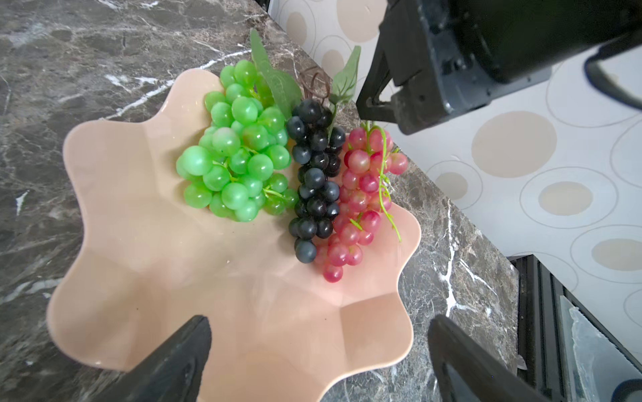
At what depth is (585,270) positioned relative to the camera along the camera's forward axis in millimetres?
382

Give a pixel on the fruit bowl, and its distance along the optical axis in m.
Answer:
[156,244], 0.151 m

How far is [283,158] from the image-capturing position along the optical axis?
0.178 m

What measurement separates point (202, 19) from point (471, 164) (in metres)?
0.497

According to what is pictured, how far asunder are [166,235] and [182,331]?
100 millimetres

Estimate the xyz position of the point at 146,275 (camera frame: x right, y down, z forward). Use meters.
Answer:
(-0.105, 0.043, 0.137)

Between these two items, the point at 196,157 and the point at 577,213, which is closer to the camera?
the point at 196,157

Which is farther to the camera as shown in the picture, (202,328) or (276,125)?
(276,125)

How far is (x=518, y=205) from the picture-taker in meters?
0.397

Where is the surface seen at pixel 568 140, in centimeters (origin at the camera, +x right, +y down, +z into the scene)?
(36.0, -8.1, 32.3)

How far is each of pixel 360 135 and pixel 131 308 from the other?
192 millimetres

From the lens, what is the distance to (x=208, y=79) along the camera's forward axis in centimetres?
19.4

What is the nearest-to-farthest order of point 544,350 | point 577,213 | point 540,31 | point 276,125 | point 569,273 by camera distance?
point 540,31 → point 276,125 → point 544,350 → point 577,213 → point 569,273

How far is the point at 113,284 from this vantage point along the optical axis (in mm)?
117

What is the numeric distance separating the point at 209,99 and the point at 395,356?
0.230 m

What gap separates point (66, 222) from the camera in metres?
0.161

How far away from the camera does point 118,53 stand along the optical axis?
245 millimetres

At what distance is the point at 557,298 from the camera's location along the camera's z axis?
1.241ft
